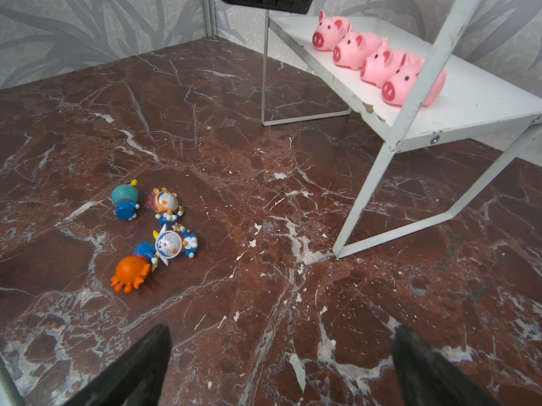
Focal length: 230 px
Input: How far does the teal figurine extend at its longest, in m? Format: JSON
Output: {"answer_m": 0.04}
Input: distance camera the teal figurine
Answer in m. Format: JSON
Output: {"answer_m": 0.29}
